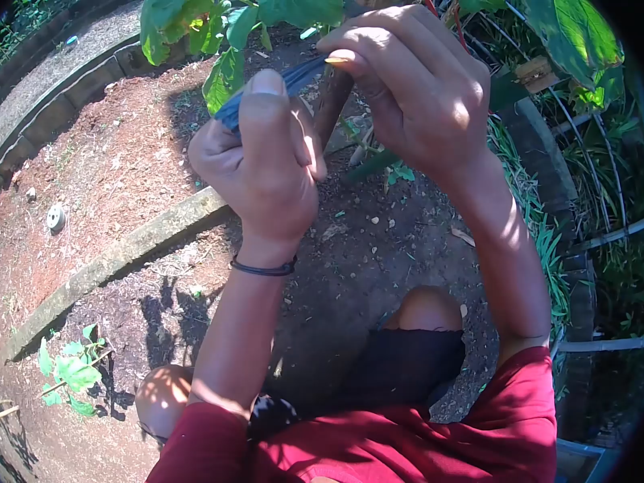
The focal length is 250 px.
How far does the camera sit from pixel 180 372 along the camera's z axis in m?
0.28

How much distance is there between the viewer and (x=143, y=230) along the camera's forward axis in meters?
0.54

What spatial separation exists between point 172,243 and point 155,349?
318mm

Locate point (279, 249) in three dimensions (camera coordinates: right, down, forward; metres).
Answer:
(-0.028, 0.005, 0.164)

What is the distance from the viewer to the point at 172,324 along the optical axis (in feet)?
1.94

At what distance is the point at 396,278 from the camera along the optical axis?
31.93 inches

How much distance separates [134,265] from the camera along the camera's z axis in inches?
21.91

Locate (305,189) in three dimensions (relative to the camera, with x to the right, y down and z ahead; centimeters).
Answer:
(-0.8, -2.7, 12.4)

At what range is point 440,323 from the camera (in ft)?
1.04

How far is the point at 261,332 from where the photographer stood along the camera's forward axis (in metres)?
0.21

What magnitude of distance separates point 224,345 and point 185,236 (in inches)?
21.24

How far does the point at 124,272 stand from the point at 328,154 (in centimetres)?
71.8

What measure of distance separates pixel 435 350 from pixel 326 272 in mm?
473

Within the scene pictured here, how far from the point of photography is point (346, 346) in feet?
2.39

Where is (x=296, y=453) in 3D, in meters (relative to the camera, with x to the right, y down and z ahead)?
(-0.025, 0.256, 0.216)

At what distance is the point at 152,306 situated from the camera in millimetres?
570
